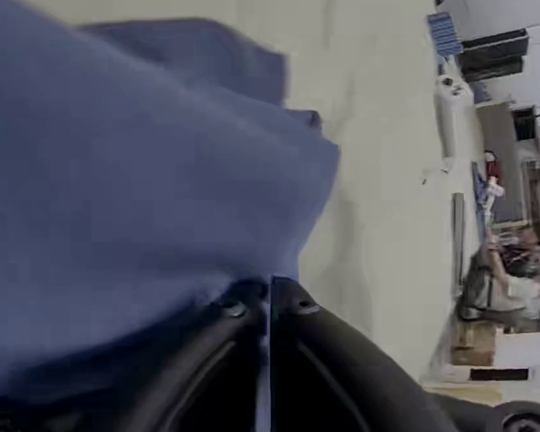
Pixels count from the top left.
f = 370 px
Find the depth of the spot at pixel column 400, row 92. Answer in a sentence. As far as I can tell, the spot at pixel column 400, row 92 is 31.7 centimeters from the camera.
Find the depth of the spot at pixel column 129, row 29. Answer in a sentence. As far as I can tell, the spot at pixel column 129, row 29 is 8.6 centimeters from the camera.
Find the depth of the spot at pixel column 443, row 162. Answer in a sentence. As far as I can tell, the spot at pixel column 443, row 162 is 48.3 centimeters from the camera.
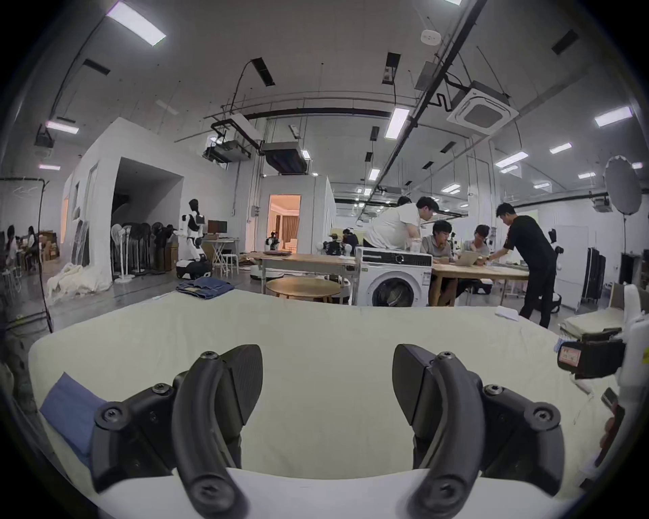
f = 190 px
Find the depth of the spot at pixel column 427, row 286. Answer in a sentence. As far as I can tell, the spot at pixel column 427, row 286 is 137.5 centimeters from the camera.
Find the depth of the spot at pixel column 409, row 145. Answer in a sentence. As far as I can tell, the spot at pixel column 409, row 145 is 637.1 centimeters from the camera.
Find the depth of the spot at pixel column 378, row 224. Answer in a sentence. As far as I can tell, the spot at pixel column 378, row 224 is 195.2 centimeters from the camera.
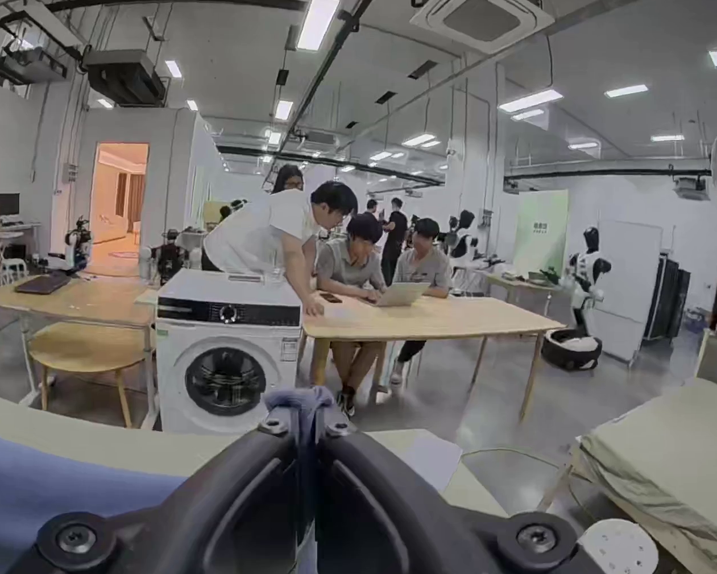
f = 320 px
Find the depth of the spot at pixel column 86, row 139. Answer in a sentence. As far as I can tell, the spot at pixel column 86, row 139 is 400.9 centimeters from the camera.
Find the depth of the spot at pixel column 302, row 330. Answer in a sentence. As far as I can tell, the spot at pixel column 302, row 330 is 128.9 centimeters from the camera.
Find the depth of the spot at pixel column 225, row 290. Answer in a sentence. As far as I can tell, the spot at pixel column 225, row 290 is 128.9 centimeters from the camera.
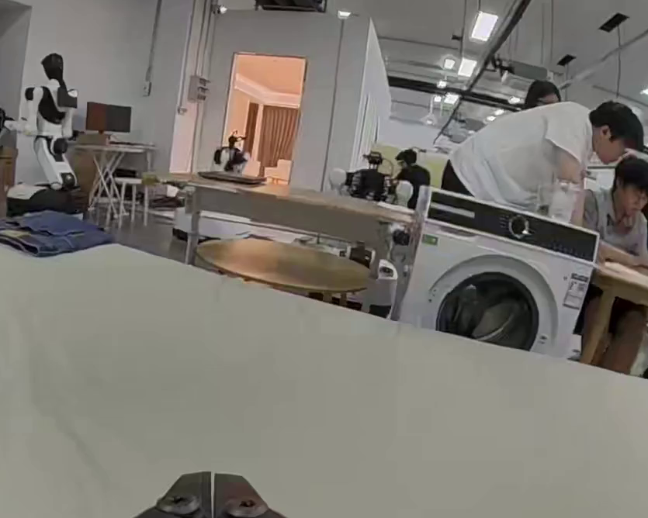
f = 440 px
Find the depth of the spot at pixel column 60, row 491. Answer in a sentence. As far as I can tell, the spot at pixel column 60, row 491 is 26.4 centimeters from the camera.
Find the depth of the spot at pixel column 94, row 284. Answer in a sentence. As far as I can tell, the spot at pixel column 94, row 284 is 71.8 centimeters from the camera.
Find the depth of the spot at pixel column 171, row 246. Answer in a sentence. As far as I can tell, the spot at pixel column 171, row 246 is 348.9 centimeters from the camera.
